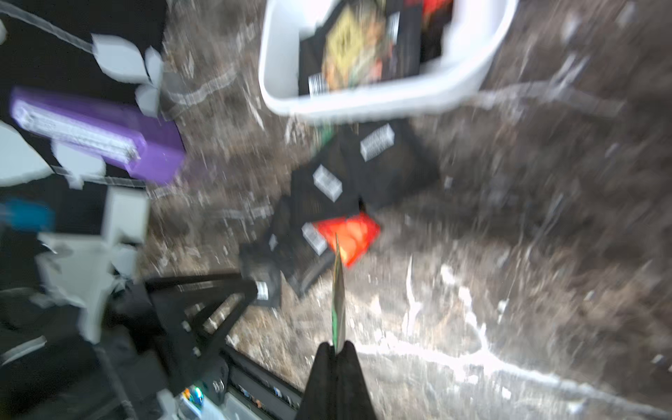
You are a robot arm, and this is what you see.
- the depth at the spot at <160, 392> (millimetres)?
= 153
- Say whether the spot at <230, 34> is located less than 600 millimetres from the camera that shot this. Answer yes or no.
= Yes
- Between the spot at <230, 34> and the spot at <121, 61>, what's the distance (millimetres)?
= 294
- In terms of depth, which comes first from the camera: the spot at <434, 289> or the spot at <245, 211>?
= spot at <434, 289>
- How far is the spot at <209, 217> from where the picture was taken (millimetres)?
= 411
